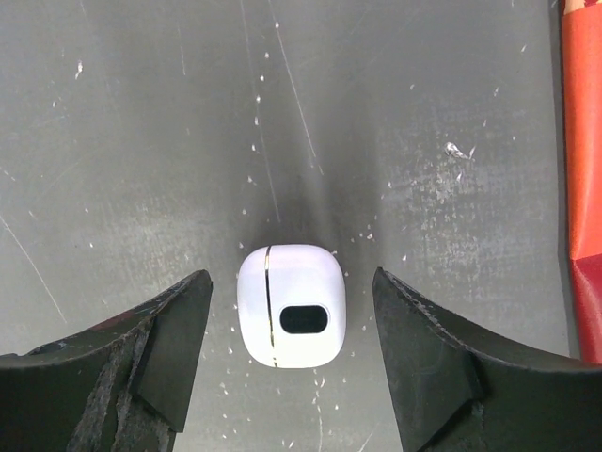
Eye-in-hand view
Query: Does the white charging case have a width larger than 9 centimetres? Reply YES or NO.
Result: NO
